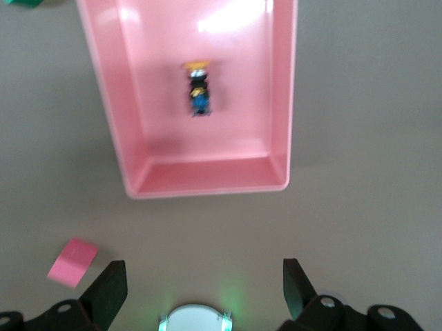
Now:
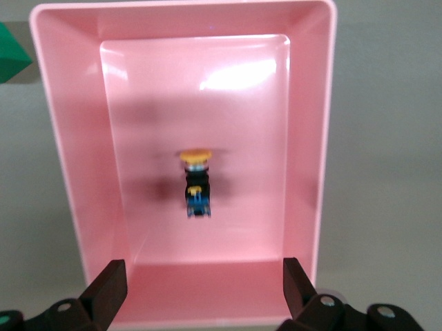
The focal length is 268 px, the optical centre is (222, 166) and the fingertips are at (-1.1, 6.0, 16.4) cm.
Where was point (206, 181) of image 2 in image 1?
[206, 86]
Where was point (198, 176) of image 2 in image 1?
[199, 80]
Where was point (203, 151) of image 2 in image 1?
[202, 61]
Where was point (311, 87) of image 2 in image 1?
out of view
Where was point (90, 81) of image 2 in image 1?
out of view
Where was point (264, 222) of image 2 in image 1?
[255, 126]
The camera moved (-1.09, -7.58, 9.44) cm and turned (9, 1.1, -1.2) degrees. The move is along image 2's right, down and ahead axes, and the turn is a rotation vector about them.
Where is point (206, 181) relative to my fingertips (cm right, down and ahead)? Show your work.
In image 1: (206, 86)
Lens distortion: small
Corrected for the turn = (206, 86) rotated by (-9, -1.1, 1.2) degrees = (203, 130)
Shift in y = 130 − 181 = -51 px
Pixels from centre = 130 − 166 = -36 px
Depth = (focal length × move down − pixels from centre × move ahead) / shift = (268 × (-7.58) − (-36) × 9.44) / (-51) = (-2031.44 − (-339.84)) / (-51) = -1691.6 / (-51) = 33.2 cm
Right of the camera = (x − centre x) × depth / focal length = (206 − 222) × 33.2 / 268 = -2.0 cm
Down from the camera = (y − centre y) × depth / focal length = (181 − 166) × 33.2 / 268 = 1.9 cm
Offset = (right, down, depth) − fingertips = (-2.0, 1.9, 33.2) − (-1.1, 6.0, 16.4) = (-0.9, -4.1, 16.8) cm
Would the fingertips close on that exact spot? no
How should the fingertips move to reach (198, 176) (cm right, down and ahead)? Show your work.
In image 1: (199, 80)
Lens distortion: small
Corrected for the turn = (199, 80) rotated by (-9, -1.1, 1.2) degrees = (196, 124)
Shift in y = 124 − 176 = -52 px
Pixels from centre = 124 − 166 = -42 px
Depth = (focal length × move down − pixels from centre × move ahead) / shift = (268 × (-7.58) − (-42) × 9.44) / (-52) = (-2031.44 − (-396.48)) / (-52) = -1634.96 / (-52) = 31.4 cm
Right of the camera = (x − centre x) × depth / focal length = (198 − 222) × 31.4 / 268 = -2.8 cm
Down from the camera = (y − centre y) × depth / focal length = (176 − 166) × 31.4 / 268 = 1.2 cm
Offset = (right, down, depth) − fingertips = (-2.8, 1.2, 31.4) − (-1.1, 6.0, 16.4) = (-1.7, -4.8, 15.0) cm
Would the fingertips close on that exact spot? no
